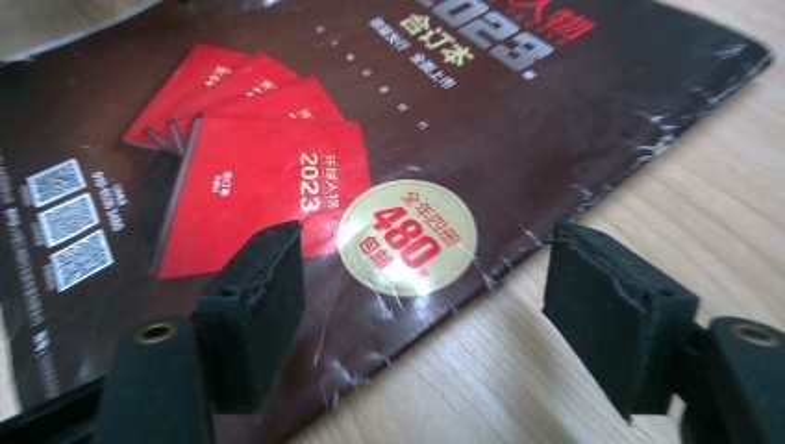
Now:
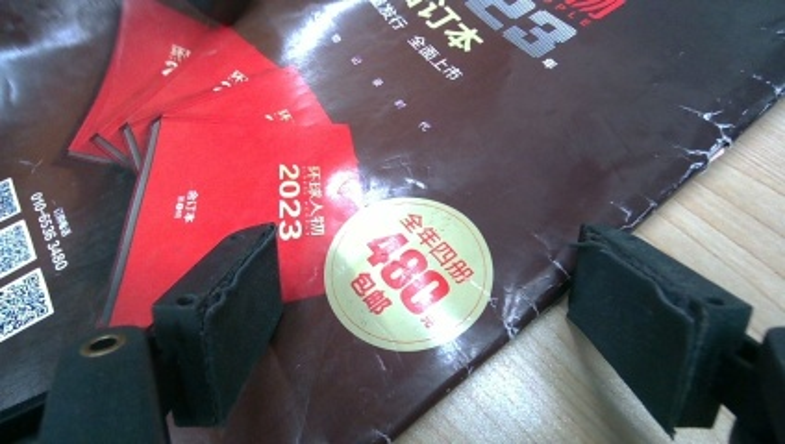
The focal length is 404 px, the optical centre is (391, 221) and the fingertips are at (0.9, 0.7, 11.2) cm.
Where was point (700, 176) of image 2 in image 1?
[646, 167]
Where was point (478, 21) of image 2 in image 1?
[469, 42]
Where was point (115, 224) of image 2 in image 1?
[163, 196]
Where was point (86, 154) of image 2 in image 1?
[138, 142]
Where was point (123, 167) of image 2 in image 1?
[169, 153]
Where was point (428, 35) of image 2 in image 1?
[427, 53]
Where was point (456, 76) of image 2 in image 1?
[450, 85]
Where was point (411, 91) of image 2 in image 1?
[412, 97]
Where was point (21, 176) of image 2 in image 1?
[84, 158]
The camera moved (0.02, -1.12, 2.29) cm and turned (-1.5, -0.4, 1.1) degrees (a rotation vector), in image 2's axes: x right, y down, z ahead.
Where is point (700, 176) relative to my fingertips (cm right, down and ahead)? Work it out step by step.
In image 1: (646, 167)
Lens distortion: small
Without the rotation = (646, 167) rotated by (1.5, 0.4, -1.1) degrees = (650, 151)
Parallax in x = 650 − 700 = -50 px
Pixels from centre = 650 − 391 = 259 px
Depth = (focal length × move right − pixels from centre × move ahead) ÷ parallax = (404 × 0.02 − 259 × 2.29) ÷ (-50) = (8.08 − 593.11) ÷ (-50) = -585.03 ÷ (-50) = 11.7 cm
Right of the camera ≈ 9.1 cm
Down from the camera ≈ -1.3 cm
Offset = (right, down, depth) − fingertips = (9.1, -1.3, 11.7) − (0.9, 0.7, 11.2) = (8.2, -2.0, 0.5) cm
Would closing now pinch that exact spot? no
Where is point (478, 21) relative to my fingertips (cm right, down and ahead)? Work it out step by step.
In image 1: (469, 42)
Lens distortion: small
Without the rotation = (469, 42) rotated by (1.5, 0.4, -1.1) degrees = (469, 27)
Parallax in x = 469 − 478 = -9 px, too small to triangulate
Estimated depth ≈ 15.2 cm
Right of the camera = (x − centre x) × depth ÷ focal length = (478 − 391) × 15.2 ÷ 404 = 3.3 cm
Down from the camera = (y − centre y) × depth ÷ focal length = (21 − 221) × 15.2 ÷ 404 = -7.5 cm
Offset = (right, down, depth) − fingertips = (3.3, -7.5, 15.2) − (0.9, 0.7, 11.2) = (2.4, -8.2, 4.0) cm
Would closing now pinch that exact spot? no
